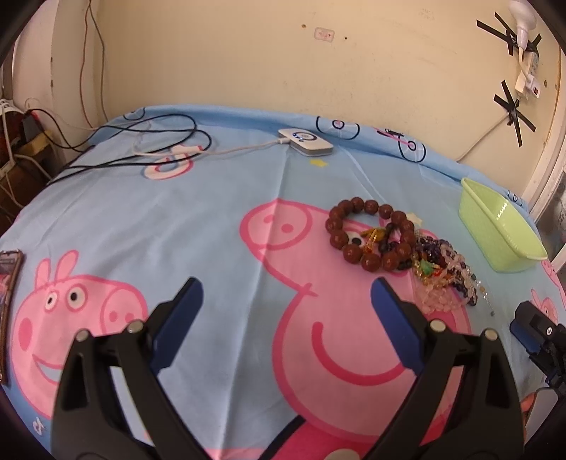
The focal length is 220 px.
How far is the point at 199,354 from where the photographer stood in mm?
108

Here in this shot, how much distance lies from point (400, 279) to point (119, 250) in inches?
9.78

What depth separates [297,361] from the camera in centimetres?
11.5

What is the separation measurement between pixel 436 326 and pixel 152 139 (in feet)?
1.403

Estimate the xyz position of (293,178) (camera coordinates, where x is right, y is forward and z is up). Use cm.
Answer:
(1.0, 26.4, 5.8)

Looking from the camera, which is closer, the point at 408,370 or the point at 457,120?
the point at 408,370

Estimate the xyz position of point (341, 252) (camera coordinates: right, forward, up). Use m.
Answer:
(0.049, 0.185, -0.023)

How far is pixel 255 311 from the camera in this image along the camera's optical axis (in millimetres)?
136

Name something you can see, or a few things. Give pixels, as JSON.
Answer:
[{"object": "brown wooden bead bracelet", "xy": [371, 233]}, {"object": "light green plastic basket", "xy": [495, 226]}]

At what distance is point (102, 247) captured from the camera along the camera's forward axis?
147mm

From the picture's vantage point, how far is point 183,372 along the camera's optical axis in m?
0.097

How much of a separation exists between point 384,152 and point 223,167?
0.958ft

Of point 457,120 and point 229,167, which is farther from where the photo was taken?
point 457,120

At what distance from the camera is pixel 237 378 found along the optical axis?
0.101m

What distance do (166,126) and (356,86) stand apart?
0.370m

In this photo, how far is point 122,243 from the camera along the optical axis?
0.156 meters

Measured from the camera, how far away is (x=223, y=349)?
113 mm

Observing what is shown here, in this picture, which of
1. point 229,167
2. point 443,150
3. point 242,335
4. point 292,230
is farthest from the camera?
point 443,150
